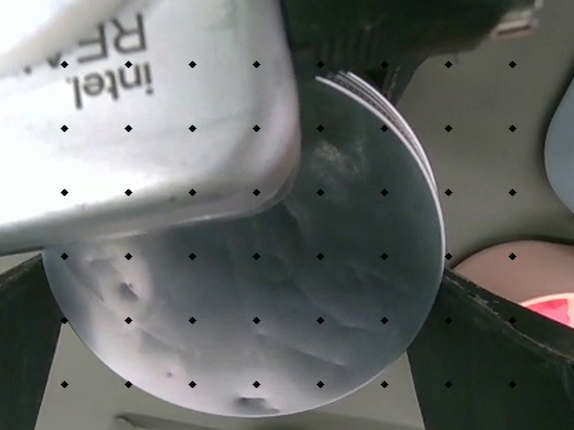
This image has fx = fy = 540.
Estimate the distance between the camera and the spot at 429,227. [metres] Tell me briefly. About 0.110 m from the camera.
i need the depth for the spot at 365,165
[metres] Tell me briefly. 0.103 m or so.
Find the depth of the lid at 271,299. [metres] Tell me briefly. Estimated at 0.116 m.
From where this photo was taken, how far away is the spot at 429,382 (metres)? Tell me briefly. Estimated at 0.129 m.
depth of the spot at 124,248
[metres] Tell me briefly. Approximately 0.112 m.
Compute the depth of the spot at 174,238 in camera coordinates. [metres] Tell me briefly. 0.109 m from the camera.
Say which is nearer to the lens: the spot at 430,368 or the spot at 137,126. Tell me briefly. The closer one is the spot at 137,126.
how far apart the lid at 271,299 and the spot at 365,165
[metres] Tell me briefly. The distance is about 0.035 m.
